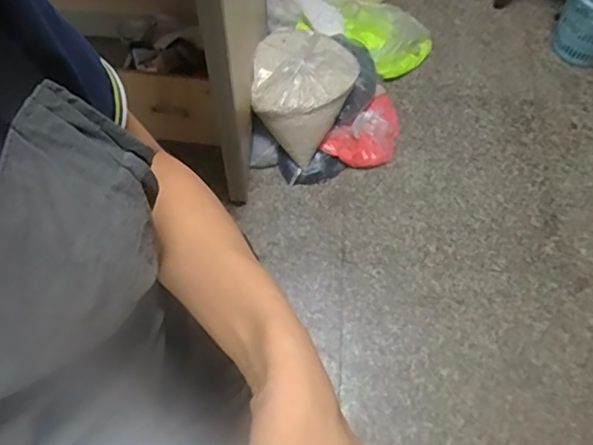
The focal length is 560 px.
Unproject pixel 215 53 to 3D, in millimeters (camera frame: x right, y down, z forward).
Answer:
(-145, -304, 1008)

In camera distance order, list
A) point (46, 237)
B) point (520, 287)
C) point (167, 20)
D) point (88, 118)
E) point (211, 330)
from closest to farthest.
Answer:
point (46, 237) → point (88, 118) → point (211, 330) → point (520, 287) → point (167, 20)

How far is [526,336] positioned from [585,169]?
0.50 metres

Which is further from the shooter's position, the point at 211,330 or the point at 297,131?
the point at 297,131

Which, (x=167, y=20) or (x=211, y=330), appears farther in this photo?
(x=167, y=20)

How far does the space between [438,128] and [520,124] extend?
22.8 cm

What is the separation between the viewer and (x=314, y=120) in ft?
4.44

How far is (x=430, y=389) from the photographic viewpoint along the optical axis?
1263 mm

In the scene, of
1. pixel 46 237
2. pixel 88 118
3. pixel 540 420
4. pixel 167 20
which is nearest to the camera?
pixel 46 237

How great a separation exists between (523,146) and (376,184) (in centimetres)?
42.6

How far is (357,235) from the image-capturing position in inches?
56.31

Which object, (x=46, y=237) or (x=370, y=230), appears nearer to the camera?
(x=46, y=237)

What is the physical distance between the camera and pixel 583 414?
4.078ft

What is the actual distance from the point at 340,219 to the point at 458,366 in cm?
45.6

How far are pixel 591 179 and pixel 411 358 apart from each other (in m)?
0.69

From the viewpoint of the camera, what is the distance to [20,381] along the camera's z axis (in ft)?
0.80

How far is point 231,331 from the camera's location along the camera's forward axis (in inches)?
13.00

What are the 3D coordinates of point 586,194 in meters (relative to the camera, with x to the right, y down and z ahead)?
(0.758, -0.074, 1.465)

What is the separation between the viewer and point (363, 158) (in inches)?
57.87

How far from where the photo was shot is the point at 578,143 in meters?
1.52

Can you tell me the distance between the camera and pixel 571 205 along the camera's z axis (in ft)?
4.78

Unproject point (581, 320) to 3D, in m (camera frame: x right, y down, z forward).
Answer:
(0.676, 0.232, 1.331)

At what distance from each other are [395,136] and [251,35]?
0.48m
